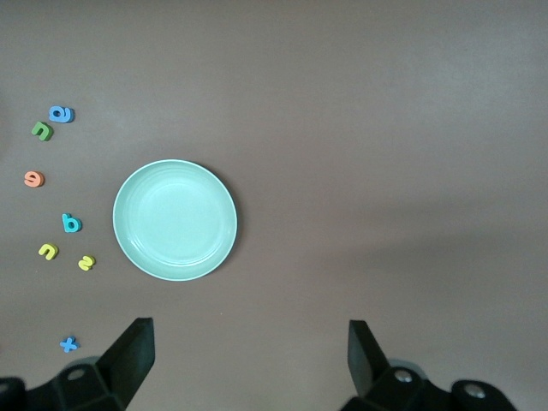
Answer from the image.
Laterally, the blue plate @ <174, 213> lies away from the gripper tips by 0.153 m to the left.
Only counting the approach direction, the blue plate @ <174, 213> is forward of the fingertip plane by 0.387 m.
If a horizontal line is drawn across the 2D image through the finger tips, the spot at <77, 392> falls below it.
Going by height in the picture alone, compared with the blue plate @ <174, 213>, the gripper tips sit lower.
